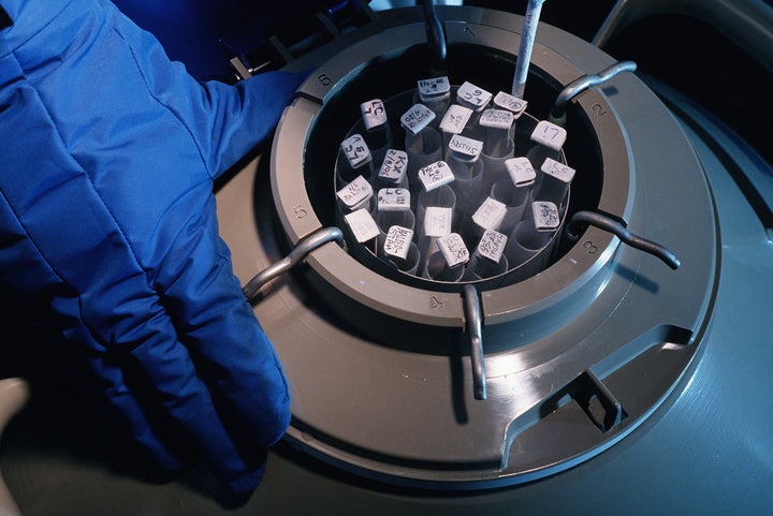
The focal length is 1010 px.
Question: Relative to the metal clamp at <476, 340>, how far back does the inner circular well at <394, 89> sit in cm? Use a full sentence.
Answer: The depth offset of the inner circular well at <394, 89> relative to the metal clamp at <476, 340> is 10.5 cm.

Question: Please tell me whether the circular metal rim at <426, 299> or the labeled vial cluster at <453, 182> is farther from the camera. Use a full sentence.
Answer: Of the two, the circular metal rim at <426, 299> and the labeled vial cluster at <453, 182>, the farther is the labeled vial cluster.

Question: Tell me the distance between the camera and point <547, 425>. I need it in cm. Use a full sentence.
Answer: The estimated depth of point <547, 425> from the camera is 38.9 cm.

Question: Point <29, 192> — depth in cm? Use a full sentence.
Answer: Seen from the camera, point <29, 192> lies at a depth of 35.0 cm.

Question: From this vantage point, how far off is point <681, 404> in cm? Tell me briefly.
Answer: Looking through the camera, point <681, 404> is about 39.8 cm away.

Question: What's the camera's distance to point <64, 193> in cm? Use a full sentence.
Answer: The estimated depth of point <64, 193> from the camera is 35.4 cm.

